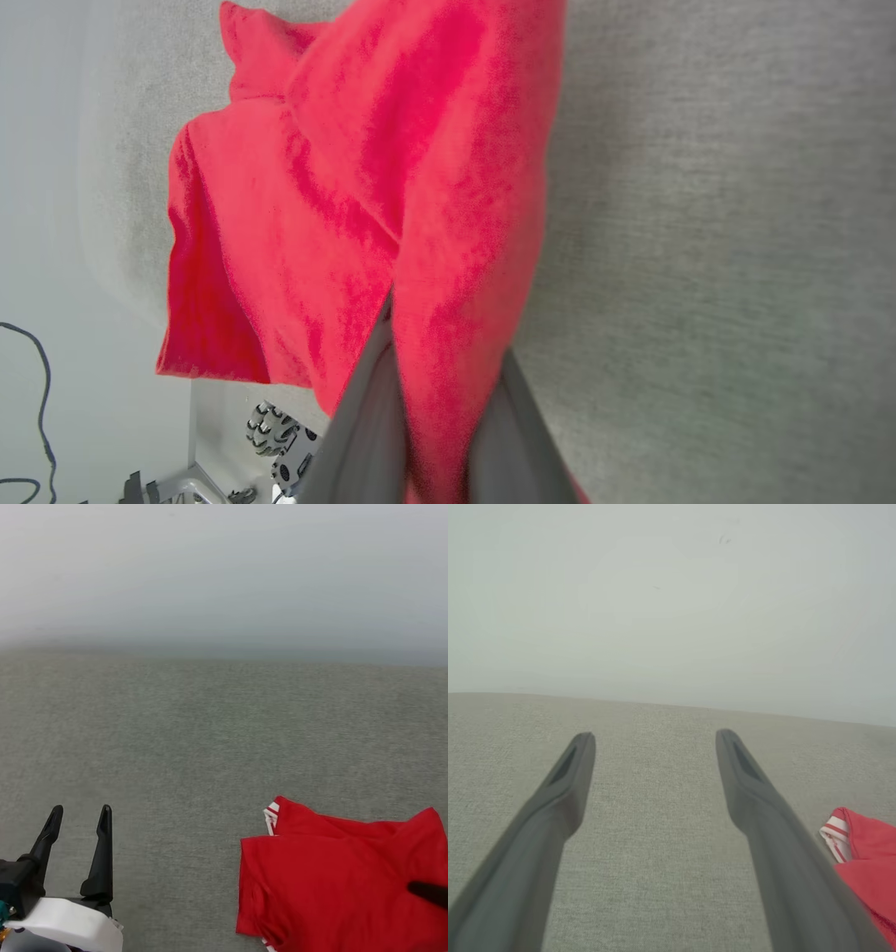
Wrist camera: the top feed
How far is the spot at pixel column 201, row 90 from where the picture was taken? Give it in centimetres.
about 23.1 centimetres
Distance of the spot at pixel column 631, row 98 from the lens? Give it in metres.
about 0.109 metres
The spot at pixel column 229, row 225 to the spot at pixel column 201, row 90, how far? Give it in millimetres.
about 110 millimetres
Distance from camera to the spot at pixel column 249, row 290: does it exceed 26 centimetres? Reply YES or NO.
NO
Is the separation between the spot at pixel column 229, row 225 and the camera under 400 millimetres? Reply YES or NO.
YES
